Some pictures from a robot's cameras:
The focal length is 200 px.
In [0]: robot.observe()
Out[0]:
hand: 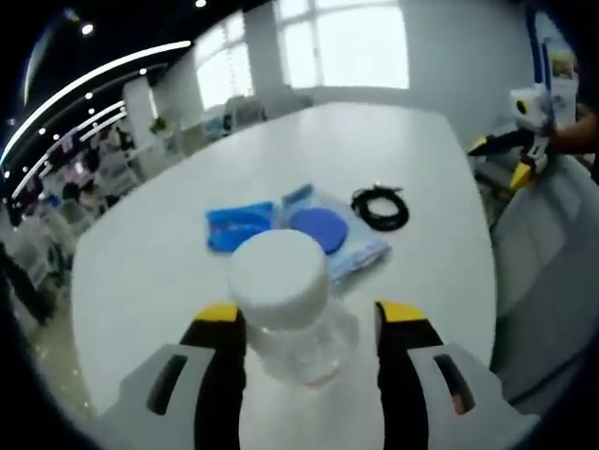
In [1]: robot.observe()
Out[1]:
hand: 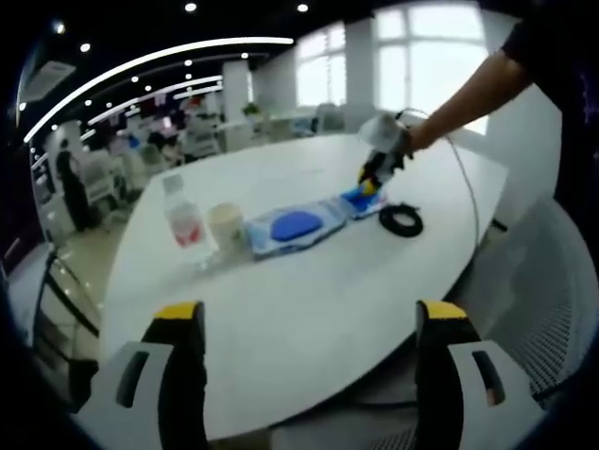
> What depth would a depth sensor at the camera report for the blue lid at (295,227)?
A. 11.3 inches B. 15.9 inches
B
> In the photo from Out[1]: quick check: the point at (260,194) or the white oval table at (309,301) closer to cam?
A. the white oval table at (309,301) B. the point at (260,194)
A
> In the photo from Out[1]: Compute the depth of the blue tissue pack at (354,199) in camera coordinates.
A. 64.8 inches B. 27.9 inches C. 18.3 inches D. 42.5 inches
C
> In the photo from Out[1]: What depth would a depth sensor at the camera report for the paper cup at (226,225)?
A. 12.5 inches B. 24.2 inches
A
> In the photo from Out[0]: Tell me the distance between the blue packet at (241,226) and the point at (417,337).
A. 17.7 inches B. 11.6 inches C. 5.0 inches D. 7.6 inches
B
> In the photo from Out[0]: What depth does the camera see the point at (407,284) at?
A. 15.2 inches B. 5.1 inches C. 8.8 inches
C
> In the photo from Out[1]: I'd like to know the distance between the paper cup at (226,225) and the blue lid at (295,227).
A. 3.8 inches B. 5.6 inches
B
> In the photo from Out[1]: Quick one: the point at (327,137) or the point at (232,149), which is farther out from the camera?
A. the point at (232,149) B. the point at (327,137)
A
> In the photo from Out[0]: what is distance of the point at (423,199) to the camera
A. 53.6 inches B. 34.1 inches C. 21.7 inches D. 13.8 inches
D
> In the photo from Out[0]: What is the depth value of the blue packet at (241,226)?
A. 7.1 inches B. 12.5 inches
B
